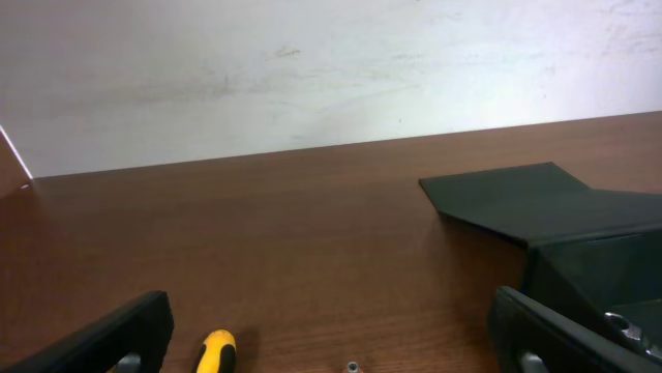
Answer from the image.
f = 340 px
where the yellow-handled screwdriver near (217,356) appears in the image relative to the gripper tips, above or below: below
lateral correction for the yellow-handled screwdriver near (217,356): left
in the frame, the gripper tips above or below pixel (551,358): above
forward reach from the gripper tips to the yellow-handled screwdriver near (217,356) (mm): 89
